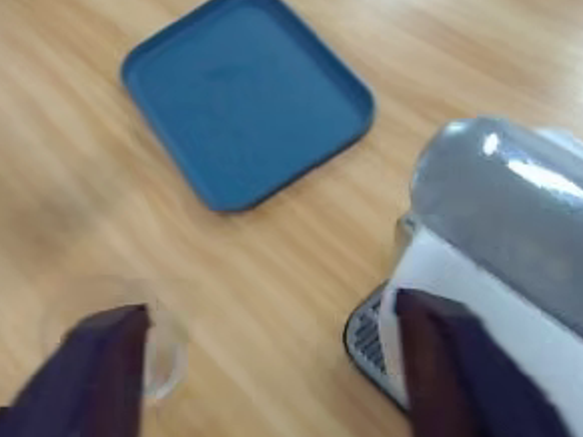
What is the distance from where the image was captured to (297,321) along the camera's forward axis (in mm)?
433

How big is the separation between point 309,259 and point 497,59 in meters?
0.24

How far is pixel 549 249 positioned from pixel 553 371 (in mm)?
36

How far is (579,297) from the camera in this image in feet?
0.57

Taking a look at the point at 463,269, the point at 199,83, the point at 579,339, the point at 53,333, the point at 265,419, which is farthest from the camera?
the point at 199,83

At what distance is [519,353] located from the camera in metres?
0.18

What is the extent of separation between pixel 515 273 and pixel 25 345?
1.351ft

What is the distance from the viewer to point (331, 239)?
0.47 meters

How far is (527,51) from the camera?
53.4 centimetres

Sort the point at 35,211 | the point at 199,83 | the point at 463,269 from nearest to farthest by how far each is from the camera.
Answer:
1. the point at 463,269
2. the point at 35,211
3. the point at 199,83

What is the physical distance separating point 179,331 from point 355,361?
14.4cm

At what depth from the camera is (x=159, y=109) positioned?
584 mm

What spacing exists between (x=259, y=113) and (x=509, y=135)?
373mm

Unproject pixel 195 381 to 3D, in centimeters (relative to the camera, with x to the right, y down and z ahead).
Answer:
(-7.0, 11.8, 42.1)

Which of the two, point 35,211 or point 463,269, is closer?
point 463,269

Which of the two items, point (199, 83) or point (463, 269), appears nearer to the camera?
point (463, 269)

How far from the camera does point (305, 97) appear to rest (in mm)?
553

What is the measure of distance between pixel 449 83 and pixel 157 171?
0.852 feet

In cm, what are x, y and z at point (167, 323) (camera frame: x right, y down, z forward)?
(-9.7, 8.1, 45.4)

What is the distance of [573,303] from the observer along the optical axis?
17.4 cm

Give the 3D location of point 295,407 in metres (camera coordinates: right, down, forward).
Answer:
(0.003, 0.129, 0.395)

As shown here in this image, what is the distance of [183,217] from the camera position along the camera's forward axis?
510mm

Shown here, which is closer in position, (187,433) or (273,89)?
(187,433)
